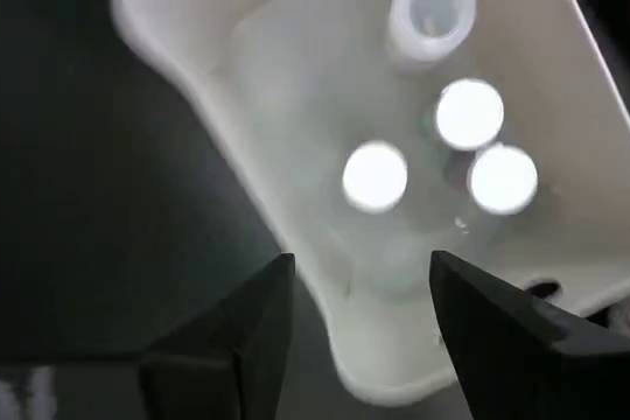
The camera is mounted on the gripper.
1. where's the white bin near (617,198) from the tool tip, lateral vertical and depth
(A) 10 centimetres right, 1 centimetre up, 4 centimetres forward (B) 10 centimetres left, 1 centimetre up, 4 centimetres forward
(A) 10 centimetres right, 1 centimetre up, 4 centimetres forward
